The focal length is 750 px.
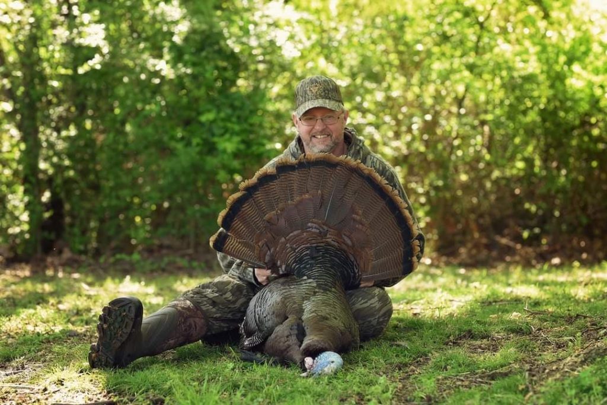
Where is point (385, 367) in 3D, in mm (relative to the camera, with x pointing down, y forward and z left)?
(895, 4074, -444)

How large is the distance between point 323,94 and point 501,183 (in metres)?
5.52

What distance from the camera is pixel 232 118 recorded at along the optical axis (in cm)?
905

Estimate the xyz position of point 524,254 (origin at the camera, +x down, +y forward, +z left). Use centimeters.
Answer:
(68, 993, -291)

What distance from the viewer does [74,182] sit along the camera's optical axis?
9.59 metres

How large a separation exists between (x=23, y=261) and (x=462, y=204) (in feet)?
18.8

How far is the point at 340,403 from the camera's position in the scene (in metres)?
3.46

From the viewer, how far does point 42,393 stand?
12.6 feet

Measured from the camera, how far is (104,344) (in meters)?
4.14

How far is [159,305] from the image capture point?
6551 mm

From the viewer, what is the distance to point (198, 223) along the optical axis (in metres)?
9.54

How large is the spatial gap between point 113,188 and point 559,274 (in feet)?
17.9

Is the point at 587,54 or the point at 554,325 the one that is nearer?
the point at 554,325

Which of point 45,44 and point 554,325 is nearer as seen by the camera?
point 554,325

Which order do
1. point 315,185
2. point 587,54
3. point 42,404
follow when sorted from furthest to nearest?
point 587,54 > point 315,185 > point 42,404

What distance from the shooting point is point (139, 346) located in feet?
14.0

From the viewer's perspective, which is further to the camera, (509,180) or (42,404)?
(509,180)

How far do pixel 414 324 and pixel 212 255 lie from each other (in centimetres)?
500

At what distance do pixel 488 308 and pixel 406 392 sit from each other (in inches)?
84.6

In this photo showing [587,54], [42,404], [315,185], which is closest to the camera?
[42,404]

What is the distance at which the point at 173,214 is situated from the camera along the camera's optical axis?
9.55m

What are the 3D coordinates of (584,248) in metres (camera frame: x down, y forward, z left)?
(0.60, 9.70, -3.62)

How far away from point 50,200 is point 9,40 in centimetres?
204
